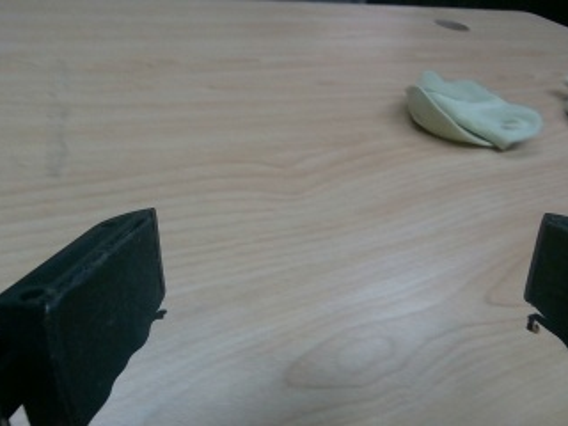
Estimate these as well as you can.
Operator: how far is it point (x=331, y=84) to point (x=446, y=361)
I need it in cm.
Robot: 24.7
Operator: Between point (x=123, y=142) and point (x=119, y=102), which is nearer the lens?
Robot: point (x=123, y=142)
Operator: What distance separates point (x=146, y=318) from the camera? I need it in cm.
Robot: 8.4
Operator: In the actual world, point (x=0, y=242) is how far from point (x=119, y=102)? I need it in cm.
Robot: 13.1
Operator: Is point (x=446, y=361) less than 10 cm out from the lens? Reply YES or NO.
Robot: NO
